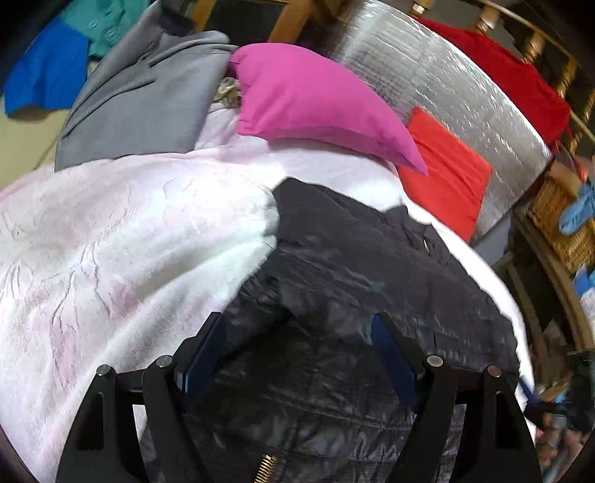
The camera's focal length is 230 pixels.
How far back from the lens is the spot at (415, 375)? Answer: 66 millimeters
How far back from the lens is the spot at (172, 312)? Answer: 171 millimeters
How far back from the lens is the spot at (156, 100)? Answer: 276 millimeters
How far back from the lens is the spot at (163, 145)? Answer: 303 millimeters
How far back from the lens is the spot at (145, 364)? Answer: 136 millimeters
